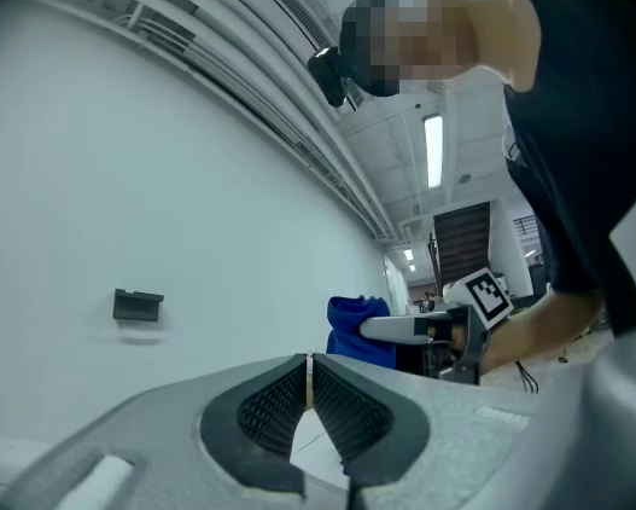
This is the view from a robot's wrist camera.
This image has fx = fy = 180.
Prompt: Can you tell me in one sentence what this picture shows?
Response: A wide-angle view past a gripper's dark ridged fingers shows a person in a dark top using another hand-held device with a blue cloth at its tip, in a room with white walls and exposed ceiling pipes.

Prompt: What's the camera depth reading for the blue cloth seen at [352, 320]?
Response: Close to 0.19 meters.

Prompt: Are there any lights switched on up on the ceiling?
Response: Yes, there are.

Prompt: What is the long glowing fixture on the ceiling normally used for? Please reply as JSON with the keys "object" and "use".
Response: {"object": "ceiling light", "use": "lighting up the room"}

